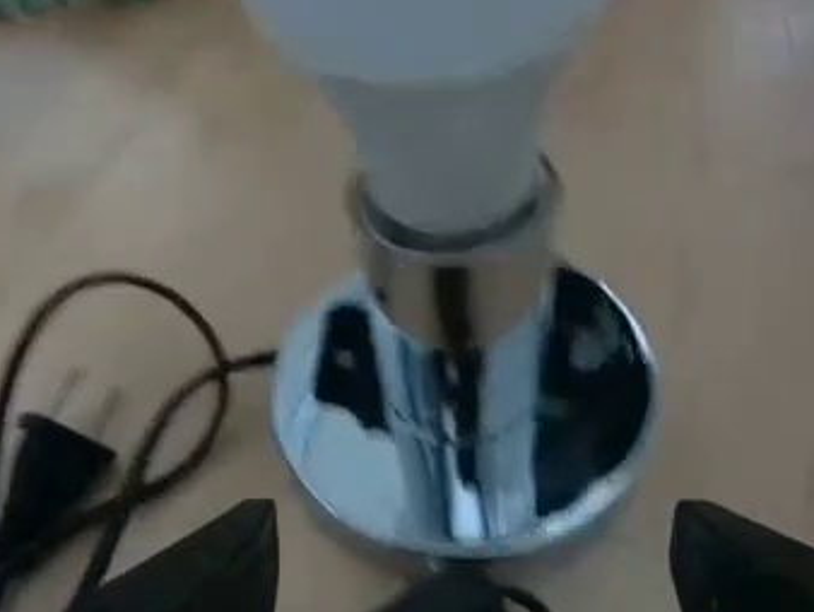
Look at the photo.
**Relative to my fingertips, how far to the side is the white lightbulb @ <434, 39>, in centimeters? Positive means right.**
-0.6

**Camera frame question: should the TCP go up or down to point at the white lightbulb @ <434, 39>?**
up

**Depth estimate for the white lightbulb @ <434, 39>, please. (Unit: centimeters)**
9.2

